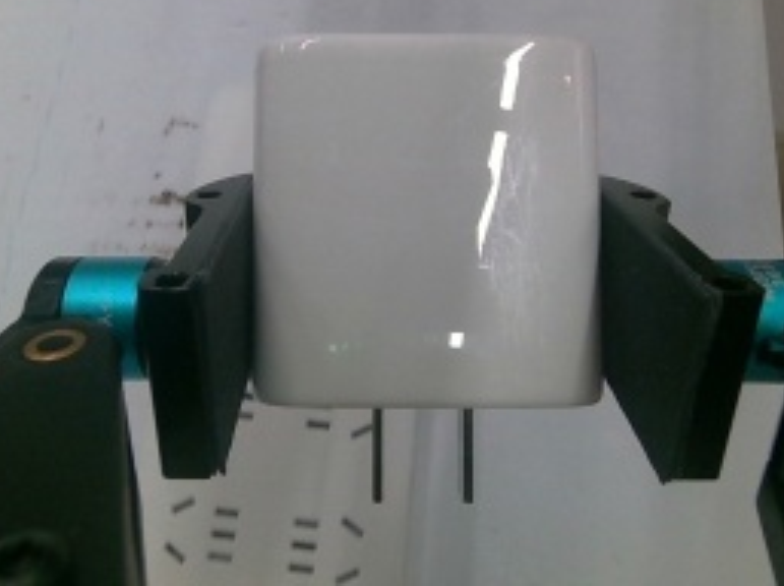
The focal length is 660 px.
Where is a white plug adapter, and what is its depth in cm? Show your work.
Pixel: (425, 196)
Opposite edges: (427, 38), (427, 407)
Span in pixels = 407 - 38 = 369 px
Physical span ~ 5.4 cm
Distance from the camera = focal length * physical span / span in pixels = 660 * 5.4 / 369 = 9.7 cm
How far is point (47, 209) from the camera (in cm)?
27.2
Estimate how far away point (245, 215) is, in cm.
9.7
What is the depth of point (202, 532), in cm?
20.3
